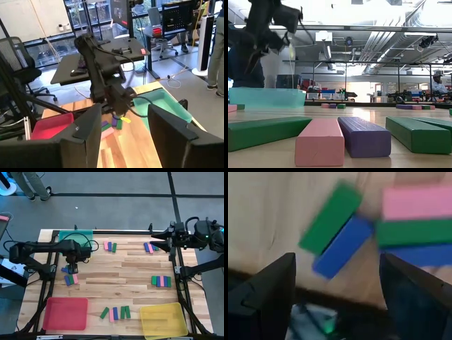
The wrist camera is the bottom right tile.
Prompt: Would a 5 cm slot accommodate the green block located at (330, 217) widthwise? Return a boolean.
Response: True

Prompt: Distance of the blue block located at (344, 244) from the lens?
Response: About 22 cm

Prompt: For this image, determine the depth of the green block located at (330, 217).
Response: About 21 cm

